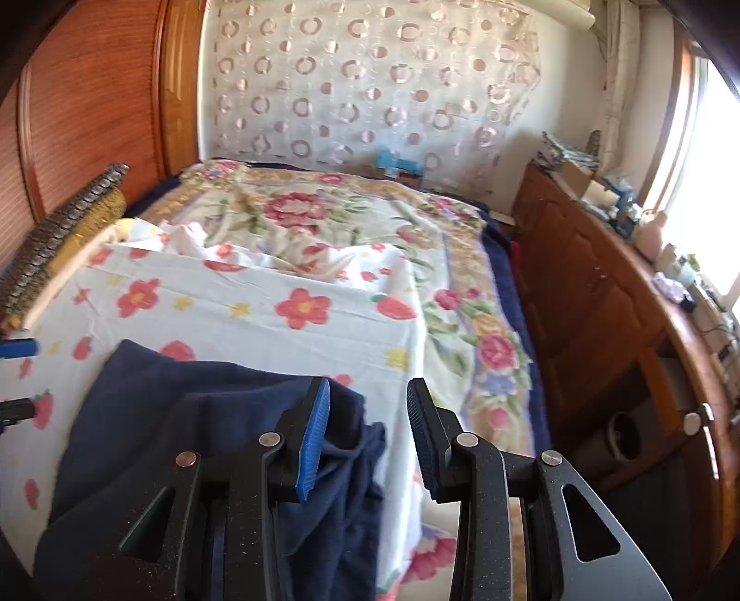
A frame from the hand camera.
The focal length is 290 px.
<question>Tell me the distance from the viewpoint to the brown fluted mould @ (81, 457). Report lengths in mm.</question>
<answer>No brown fluted mould in view, so I can't say.</answer>
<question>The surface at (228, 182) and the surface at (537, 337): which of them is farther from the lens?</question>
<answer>I think the surface at (537, 337).</answer>
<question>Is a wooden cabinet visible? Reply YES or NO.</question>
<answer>YES.</answer>
